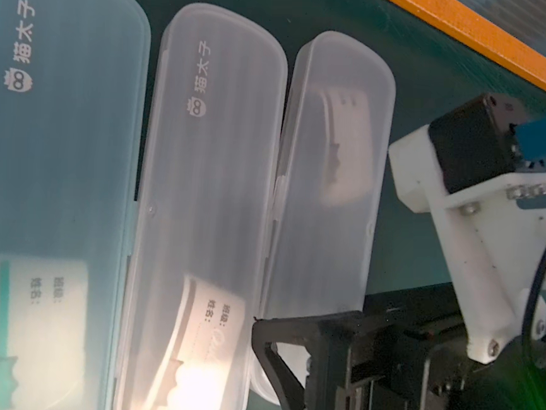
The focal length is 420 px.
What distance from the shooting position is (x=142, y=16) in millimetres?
198

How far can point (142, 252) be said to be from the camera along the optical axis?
20.0cm

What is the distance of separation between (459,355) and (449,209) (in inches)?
1.99

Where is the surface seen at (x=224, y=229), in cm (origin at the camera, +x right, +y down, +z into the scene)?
(-2.7, 1.2, 22.3)

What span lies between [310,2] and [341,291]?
0.171m

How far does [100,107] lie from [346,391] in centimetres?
15.1

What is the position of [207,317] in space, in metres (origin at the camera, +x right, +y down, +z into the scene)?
(-0.035, 0.054, 0.218)

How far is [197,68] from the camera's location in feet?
0.699

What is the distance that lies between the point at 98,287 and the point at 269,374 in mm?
89

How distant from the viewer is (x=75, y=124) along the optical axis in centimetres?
17.9

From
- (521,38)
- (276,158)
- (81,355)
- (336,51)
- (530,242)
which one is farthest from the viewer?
(521,38)

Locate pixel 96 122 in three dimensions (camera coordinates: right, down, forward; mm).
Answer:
(-81, -35, 185)

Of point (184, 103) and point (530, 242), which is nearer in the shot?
point (530, 242)

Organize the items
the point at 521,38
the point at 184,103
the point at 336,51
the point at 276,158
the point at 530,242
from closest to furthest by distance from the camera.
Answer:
the point at 530,242 → the point at 184,103 → the point at 276,158 → the point at 336,51 → the point at 521,38

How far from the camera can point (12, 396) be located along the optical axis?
167 mm

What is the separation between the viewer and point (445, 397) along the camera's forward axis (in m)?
0.165

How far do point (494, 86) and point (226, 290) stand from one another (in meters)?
0.292

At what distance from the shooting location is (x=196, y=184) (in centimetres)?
21.3

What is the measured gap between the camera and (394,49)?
31.2cm

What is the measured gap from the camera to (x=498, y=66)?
1.244 feet

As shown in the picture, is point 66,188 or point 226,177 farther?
point 226,177

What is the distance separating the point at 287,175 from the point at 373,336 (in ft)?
0.349

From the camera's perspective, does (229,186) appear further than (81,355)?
Yes
